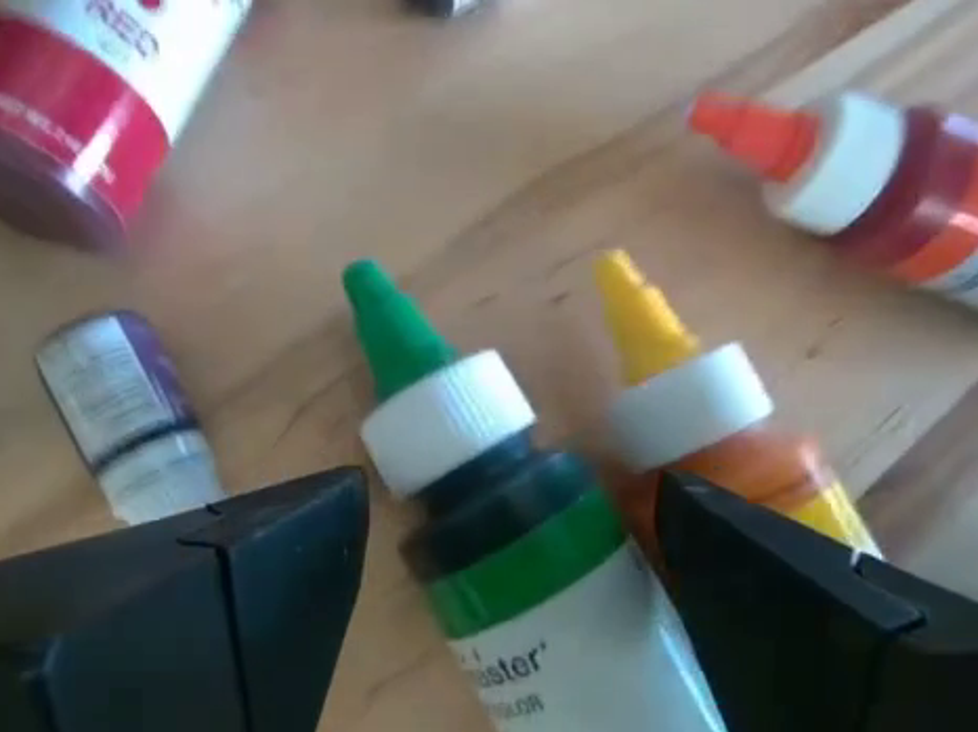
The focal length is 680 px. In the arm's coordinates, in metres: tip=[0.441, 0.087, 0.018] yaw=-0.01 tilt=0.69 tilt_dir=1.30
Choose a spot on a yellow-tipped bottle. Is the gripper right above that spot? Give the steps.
Yellow-tipped bottle: pixel (729, 443)
Spot straight below the gripper: (522, 491)
Gap right in the picture ≈ 0.032 m
Gap up in the picture ≈ 0.008 m
Picture right, in the arm's axes = (cos(yaw), sin(yaw)) = (cos(-0.01), sin(-0.01)) = (1.000, -0.010)
Picture up, in the arm's axes = (-sin(yaw), cos(yaw)) = (0.010, 1.000)
Move = gap right × picture right + gap up × picture up = 0.032 × (1.000, -0.010) + 0.008 × (0.010, 1.000) = (0.032, 0.008) m
Target = tip + move = (0.441, 0.087) + (0.032, 0.008) = (0.473, 0.095) m
Distance to move = √(0.032² + 0.008²) = 0.033 m
Lined up (within 0.02 m)? 0.033 ≥ 0.02, so no
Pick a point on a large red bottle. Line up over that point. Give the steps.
Large red bottle: pixel (70, 95)
Spot straight below the gripper: (522, 491)
Gap right in the picture ≈ -0.074 m
Gap up in the picture ≈ 0.057 m
Picture right, in the arm's axes = (cos(yaw), sin(yaw)) = (cos(-0.01), sin(-0.01)) = (1.000, -0.010)
Picture up, in the arm's axes = (-sin(yaw), cos(yaw)) = (0.010, 1.000)
Move = gap right × picture right + gap up × picture up = -0.074 × (1.000, -0.010) + 0.057 × (0.010, 1.000) = (-0.073, 0.058) m
Target = tip + move = (0.441, 0.087) + (-0.073, 0.058) = (0.368, 0.145) m
Distance to move = √((-0.073)² + 0.058²) = 0.093 m
Lined up before moving (within 0.02 m)? 0.093 ≥ 0.02, so no
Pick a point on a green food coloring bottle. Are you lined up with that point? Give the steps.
Green food coloring bottle: pixel (508, 533)
Spot straight below the gripper: (522, 491)
Gap right in the picture ≈ -0.006 m
Gap up in the picture ≈ -0.007 m
Picture right, in the arm's axes = (cos(yaw), sin(yaw)) = (cos(-0.01), sin(-0.01)) = (1.000, -0.010)
Picture up, in the arm's axes = (-sin(yaw), cos(yaw)) = (0.010, 1.000)
Move = gap right × picture right + gap up × picture up = -0.006 × (1.000, -0.010) + (-0.007) × (0.010, 1.000) = (-0.006, -0.007) m
Target = tip + move = (0.441, 0.087) + (-0.006, -0.007) = (0.435, 0.080) m
Distance to move = √((-0.006)² + (-0.007)²) = 0.009 m
Lined up (within 0.02 m)? 0.009 < 0.02, so yes
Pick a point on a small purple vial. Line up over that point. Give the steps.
Small purple vial: pixel (120, 399)
Spot straight below the gripper: (522, 491)
Gap right in the picture ≈ -0.063 m
Gap up in the picture ≈ 0.012 m
Picture right, in the arm's axes = (cos(yaw), sin(yaw)) = (cos(-0.01), sin(-0.01)) = (1.000, -0.010)
Picture up, in the arm's axes = (-sin(yaw), cos(yaw)) = (0.010, 1.000)
Move = gap right × picture right + gap up × picture up = -0.063 × (1.000, -0.010) + 0.012 × (0.010, 1.000) = (-0.063, 0.013) m
Target = tip + move = (0.441, 0.087) + (-0.063, 0.013) = (0.378, 0.100) m
Distance to move = √((-0.063)² + 0.013²) = 0.064 m
Lined up before moving (within 0.02 m)? 0.064 ≥ 0.02, so no
